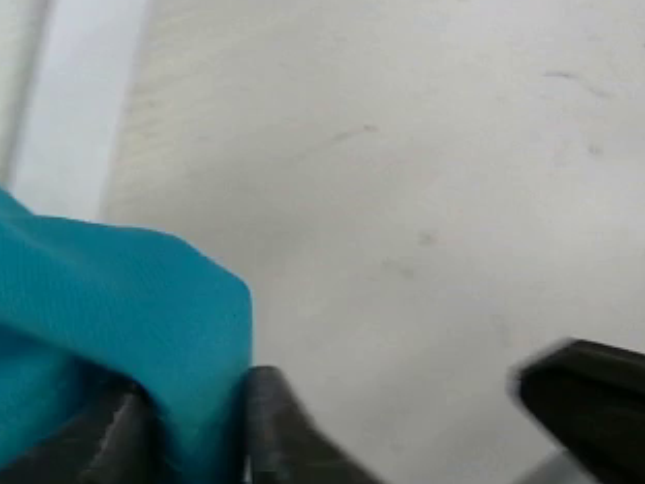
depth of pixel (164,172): 10.8 in.
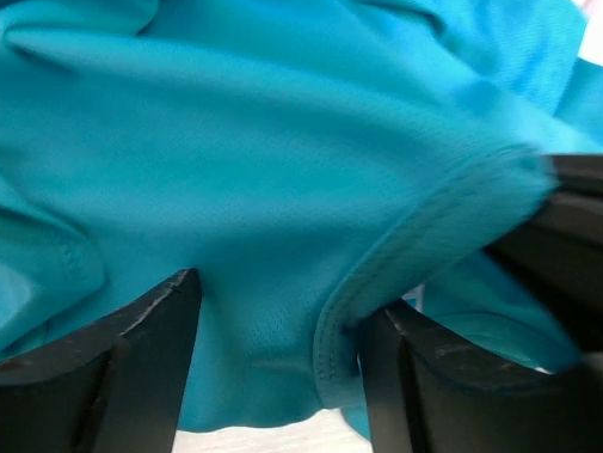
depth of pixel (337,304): 4.4 in.
